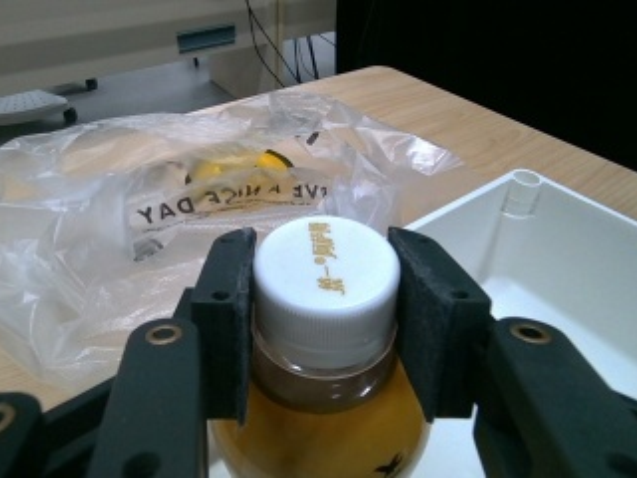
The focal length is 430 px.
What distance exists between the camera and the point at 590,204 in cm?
26.7

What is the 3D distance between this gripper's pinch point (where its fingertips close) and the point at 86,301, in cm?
13.6

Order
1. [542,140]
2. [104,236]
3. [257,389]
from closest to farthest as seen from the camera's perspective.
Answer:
[257,389]
[104,236]
[542,140]

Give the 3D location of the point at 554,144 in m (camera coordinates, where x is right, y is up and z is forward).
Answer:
(0.257, 0.104, 0.498)

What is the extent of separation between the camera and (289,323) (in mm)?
76

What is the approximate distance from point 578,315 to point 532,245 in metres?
0.051

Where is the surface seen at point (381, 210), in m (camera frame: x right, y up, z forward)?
(0.044, 0.021, 0.314)

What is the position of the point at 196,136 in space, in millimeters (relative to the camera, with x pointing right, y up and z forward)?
(-95, 79, 327)

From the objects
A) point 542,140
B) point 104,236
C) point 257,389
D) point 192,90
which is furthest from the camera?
point 192,90

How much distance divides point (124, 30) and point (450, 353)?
4.925ft

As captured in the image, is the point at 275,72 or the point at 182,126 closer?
the point at 182,126

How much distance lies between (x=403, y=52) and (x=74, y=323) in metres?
1.561

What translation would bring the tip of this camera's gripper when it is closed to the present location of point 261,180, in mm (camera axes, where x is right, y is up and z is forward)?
(-45, 55, 235)

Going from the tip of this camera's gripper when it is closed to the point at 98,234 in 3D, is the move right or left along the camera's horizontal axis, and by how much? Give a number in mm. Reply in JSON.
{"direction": "left", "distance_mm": 123}

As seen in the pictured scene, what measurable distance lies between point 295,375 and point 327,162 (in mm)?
284

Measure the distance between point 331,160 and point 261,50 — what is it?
1.432 m

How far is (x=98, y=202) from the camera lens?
244 mm

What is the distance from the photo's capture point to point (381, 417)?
8.3 cm

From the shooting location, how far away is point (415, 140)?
0.327 m

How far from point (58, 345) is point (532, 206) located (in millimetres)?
279

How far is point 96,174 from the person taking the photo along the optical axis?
0.982 ft

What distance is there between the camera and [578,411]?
0.172 feet

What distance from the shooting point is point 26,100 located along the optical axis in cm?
160.4

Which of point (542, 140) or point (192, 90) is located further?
point (192, 90)

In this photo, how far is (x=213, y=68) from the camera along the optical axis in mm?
2035

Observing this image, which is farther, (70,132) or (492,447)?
(70,132)

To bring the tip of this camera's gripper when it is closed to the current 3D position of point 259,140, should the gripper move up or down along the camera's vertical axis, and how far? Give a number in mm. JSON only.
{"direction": "up", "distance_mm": 85}
